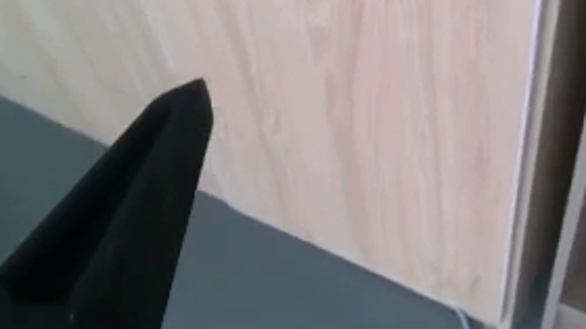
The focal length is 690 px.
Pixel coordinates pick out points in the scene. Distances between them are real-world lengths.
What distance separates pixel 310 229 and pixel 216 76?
0.877 feet

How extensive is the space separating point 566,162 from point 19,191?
0.909m

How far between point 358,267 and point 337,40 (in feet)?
1.581

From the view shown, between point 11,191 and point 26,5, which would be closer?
point 26,5

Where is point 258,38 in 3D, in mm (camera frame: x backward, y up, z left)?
(-671, 122, 30)

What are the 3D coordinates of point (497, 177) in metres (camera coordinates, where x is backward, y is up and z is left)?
(-0.630, -0.013, -0.195)

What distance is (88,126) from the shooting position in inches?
42.68

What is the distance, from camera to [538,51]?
0.497 m

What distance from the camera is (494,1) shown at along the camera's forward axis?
0.479 meters

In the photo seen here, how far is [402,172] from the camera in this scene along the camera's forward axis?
70.8cm

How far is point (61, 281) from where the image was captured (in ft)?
0.317

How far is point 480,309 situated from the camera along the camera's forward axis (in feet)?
2.759

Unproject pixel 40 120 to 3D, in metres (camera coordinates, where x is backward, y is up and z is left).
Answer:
(-1.299, 0.080, 0.440)

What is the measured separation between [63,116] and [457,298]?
26.04 inches

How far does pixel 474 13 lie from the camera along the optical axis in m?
0.498

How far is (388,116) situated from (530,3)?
213 mm

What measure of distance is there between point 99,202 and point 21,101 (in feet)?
3.733

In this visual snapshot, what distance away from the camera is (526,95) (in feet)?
1.740

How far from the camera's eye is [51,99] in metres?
1.091
